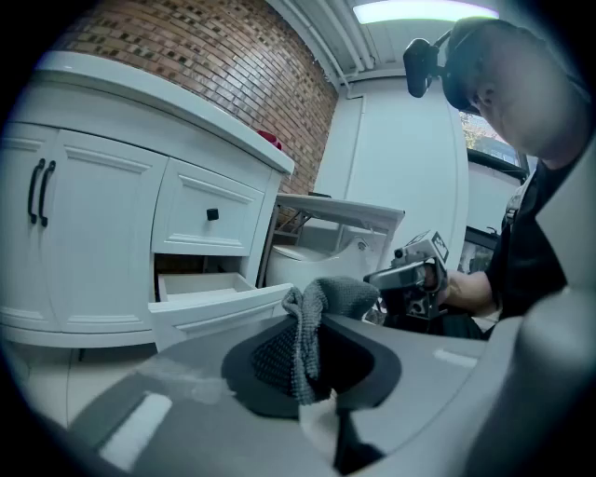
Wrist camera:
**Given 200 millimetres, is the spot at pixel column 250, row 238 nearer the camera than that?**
no

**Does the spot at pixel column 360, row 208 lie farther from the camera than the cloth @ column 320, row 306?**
yes

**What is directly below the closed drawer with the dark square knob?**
An open white drawer is directly below it.

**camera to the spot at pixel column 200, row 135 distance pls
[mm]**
about 254 millimetres

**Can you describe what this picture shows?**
A person wearing a cap with a device on the front holds a gripper tool in a room with white cabinets, an open drawer, a brick-patterned wall and a grey cloth in the foreground.

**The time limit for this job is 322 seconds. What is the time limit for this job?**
The time limit is 322 seconds.

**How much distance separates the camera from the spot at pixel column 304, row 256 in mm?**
about 756 millimetres

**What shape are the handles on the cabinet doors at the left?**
They are long, narrow and slightly curved bars.

